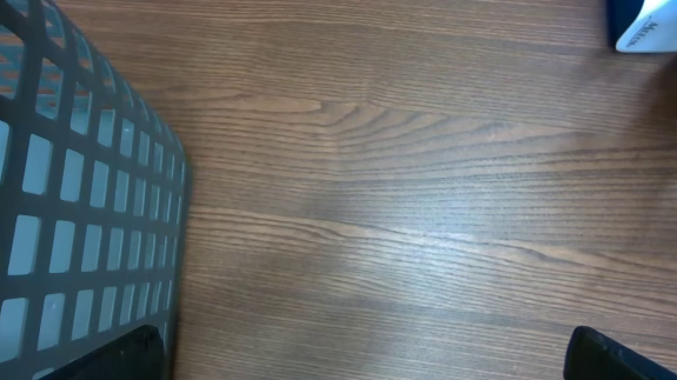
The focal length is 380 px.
Looking at this photo, what's the depth of the white barcode scanner? Round it. -> roughly 35 cm
How much up-down offset separates the white barcode scanner from the TCP's approach line in the tool frame? Round it. -> up: 7 cm
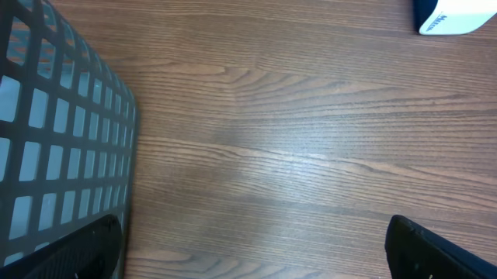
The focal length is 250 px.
Looking at this photo, what's the depth of the white barcode scanner? Round it. -> roughly 35 cm
How much up-down offset separates the white barcode scanner from the TCP's approach line in the tool frame? Round it. -> up: 7 cm
